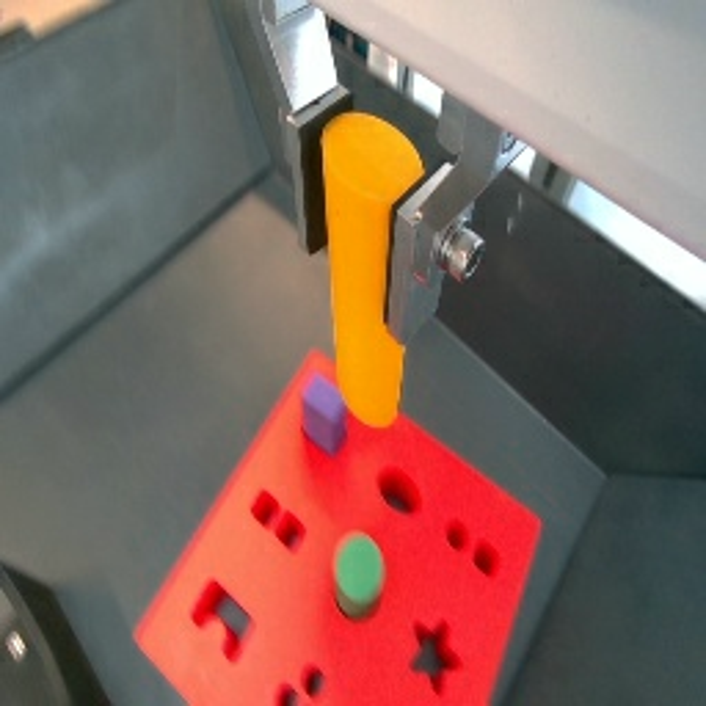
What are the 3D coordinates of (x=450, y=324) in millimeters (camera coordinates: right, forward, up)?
(119, 484, 24)

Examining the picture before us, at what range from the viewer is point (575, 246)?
354 millimetres

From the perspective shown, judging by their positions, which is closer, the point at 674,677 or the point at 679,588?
the point at 674,677

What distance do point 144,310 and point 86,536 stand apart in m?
0.193

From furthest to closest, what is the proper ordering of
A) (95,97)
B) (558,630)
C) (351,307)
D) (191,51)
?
1. (191,51)
2. (95,97)
3. (558,630)
4. (351,307)

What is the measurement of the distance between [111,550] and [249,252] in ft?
0.939

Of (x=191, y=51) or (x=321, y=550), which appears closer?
(x=321, y=550)

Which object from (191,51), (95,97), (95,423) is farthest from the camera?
(191,51)

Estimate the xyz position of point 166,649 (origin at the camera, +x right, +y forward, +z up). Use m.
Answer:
(-0.129, 0.310, -0.162)

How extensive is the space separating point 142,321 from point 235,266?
0.117 metres

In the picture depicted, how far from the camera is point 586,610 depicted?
34.4 centimetres

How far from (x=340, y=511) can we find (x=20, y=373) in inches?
14.33

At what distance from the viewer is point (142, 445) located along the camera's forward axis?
42.7 centimetres

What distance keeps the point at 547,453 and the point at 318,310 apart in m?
0.269

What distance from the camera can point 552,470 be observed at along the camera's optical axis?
0.423 m

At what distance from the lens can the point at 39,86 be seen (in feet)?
1.485

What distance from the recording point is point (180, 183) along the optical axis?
1.740 ft

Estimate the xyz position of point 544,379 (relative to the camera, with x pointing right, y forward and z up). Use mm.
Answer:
(199, 427, -20)

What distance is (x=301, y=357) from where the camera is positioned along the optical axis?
47.2cm

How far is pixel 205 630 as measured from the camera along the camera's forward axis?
315mm

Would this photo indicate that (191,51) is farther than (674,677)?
Yes

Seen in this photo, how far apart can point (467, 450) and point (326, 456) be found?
150 millimetres

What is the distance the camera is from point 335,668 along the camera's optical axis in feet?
1.006
